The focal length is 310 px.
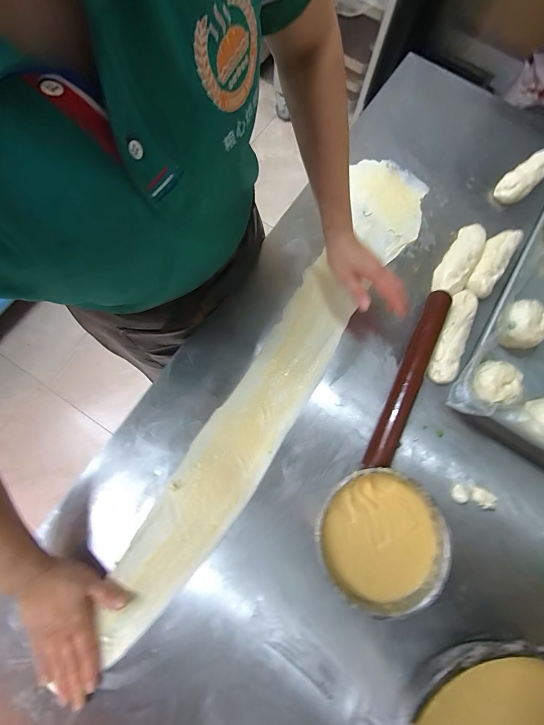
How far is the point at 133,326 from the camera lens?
45.5 centimetres

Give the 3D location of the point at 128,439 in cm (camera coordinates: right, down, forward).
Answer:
(-21.9, 11.7, 47.2)

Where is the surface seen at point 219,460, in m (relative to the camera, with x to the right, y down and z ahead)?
(-0.080, 0.149, 0.465)

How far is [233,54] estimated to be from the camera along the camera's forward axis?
0.189m

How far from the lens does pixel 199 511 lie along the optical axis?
0.445m

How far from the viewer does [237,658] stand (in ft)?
1.338

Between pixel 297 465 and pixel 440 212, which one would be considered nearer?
pixel 297 465

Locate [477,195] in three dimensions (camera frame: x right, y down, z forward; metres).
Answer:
(0.412, -0.335, 0.618)

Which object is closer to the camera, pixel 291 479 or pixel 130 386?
pixel 291 479

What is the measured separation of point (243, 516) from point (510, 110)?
100.6 cm

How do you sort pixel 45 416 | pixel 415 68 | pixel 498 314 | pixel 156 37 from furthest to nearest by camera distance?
pixel 45 416 → pixel 415 68 → pixel 498 314 → pixel 156 37

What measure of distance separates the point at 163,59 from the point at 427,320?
0.487 metres

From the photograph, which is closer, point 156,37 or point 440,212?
point 156,37

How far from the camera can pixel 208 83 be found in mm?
187

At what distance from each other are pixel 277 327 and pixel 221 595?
1.312ft

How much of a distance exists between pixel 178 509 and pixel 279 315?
13.33 inches

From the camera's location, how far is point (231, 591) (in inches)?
16.74

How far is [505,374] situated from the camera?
1.515 feet

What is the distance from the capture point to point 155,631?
413mm

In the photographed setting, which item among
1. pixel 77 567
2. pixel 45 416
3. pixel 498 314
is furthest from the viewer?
pixel 45 416

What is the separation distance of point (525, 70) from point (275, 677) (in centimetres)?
240.9

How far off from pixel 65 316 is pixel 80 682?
1.343 meters

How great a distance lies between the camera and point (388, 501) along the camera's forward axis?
1.357 feet
